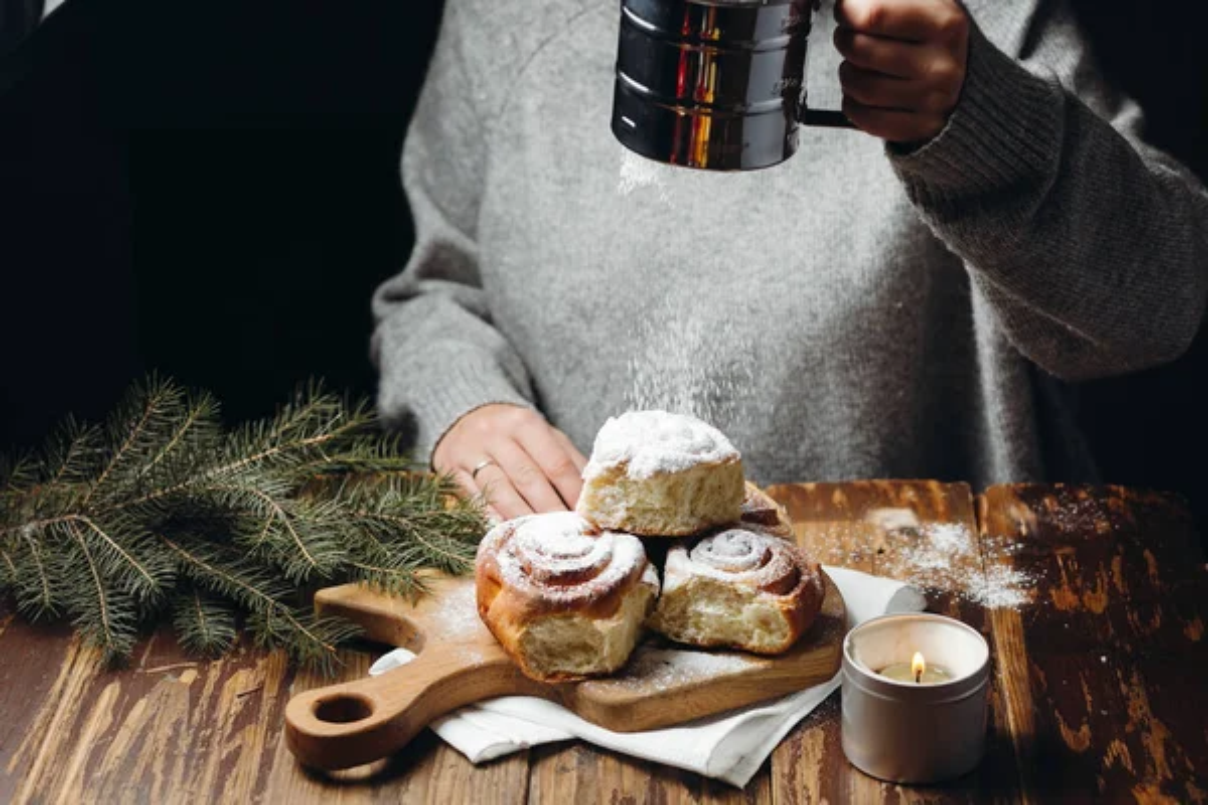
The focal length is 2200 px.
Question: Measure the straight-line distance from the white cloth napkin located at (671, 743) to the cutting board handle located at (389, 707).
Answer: 14.4 cm.

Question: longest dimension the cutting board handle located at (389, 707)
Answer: 12.2 cm.

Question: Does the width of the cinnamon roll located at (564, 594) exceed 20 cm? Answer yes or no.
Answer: No.

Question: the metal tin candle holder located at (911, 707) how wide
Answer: 7.1 cm.

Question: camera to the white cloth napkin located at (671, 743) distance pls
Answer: 111.7 cm.

